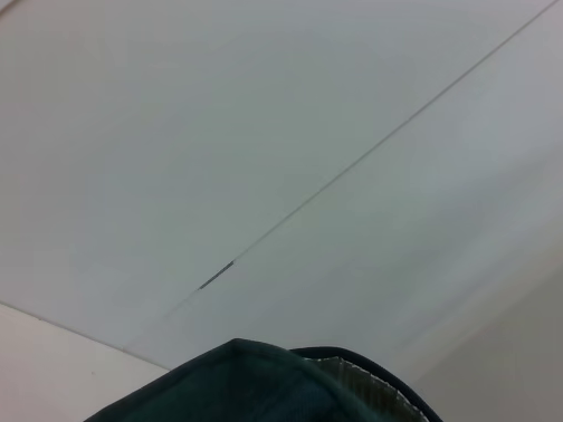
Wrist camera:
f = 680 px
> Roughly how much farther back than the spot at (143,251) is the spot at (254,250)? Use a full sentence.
Relative to the camera, the spot at (254,250) is deeper than the spot at (143,251) by 0.114 metres.
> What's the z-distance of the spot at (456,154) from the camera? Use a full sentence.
From where the picture was taken, the spot at (456,154) is about 0.826 metres away.
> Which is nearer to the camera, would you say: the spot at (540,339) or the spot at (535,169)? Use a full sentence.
Of the spot at (540,339) and the spot at (535,169), the shallower in depth is the spot at (535,169).
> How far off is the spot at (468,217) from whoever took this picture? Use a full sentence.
From the viewpoint of this photo, the spot at (468,217) is 1.012 metres away.
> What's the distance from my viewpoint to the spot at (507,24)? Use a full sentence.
The photo places the spot at (507,24) at a depth of 0.679 metres.
